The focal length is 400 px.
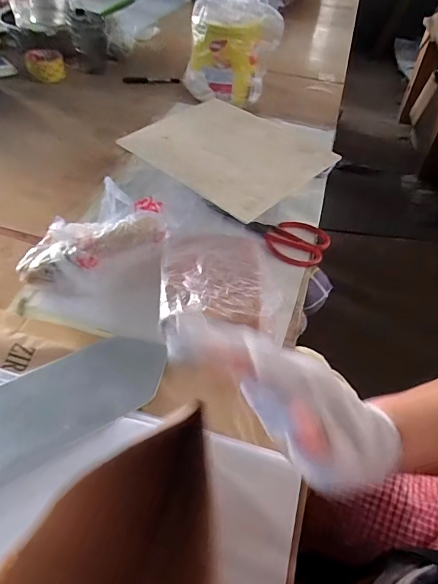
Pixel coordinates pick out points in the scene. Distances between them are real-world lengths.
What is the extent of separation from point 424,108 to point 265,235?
1911mm

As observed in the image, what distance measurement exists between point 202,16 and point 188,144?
1.300ft

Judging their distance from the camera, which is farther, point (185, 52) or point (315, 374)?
point (185, 52)

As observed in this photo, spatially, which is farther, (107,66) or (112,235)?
(107,66)

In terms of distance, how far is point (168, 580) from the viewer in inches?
10.45

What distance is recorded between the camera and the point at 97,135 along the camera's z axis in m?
0.824

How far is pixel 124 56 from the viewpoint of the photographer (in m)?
1.106

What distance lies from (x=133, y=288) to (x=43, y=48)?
2.935 feet

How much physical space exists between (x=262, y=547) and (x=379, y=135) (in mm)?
2667

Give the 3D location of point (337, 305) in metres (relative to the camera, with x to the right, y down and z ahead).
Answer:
(0.487, 0.054, 1.649)

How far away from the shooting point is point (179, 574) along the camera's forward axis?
269 millimetres

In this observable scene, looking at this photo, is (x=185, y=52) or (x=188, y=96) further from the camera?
(x=185, y=52)

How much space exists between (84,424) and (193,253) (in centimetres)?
23.4

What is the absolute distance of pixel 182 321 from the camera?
0.435 m

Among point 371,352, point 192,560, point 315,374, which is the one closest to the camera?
point 315,374

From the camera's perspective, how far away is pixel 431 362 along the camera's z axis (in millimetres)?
1678

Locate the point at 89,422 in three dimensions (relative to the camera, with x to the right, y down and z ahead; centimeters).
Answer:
(-12.9, 13.0, 40.1)

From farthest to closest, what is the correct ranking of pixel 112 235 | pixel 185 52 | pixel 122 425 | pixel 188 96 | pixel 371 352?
1. pixel 371 352
2. pixel 185 52
3. pixel 188 96
4. pixel 112 235
5. pixel 122 425

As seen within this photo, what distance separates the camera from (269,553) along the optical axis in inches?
12.92

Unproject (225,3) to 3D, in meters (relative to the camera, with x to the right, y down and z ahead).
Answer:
(0.015, -0.614, 0.857)

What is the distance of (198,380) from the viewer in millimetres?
430

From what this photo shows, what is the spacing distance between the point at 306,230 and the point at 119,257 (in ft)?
0.982

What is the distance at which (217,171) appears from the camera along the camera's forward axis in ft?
1.995
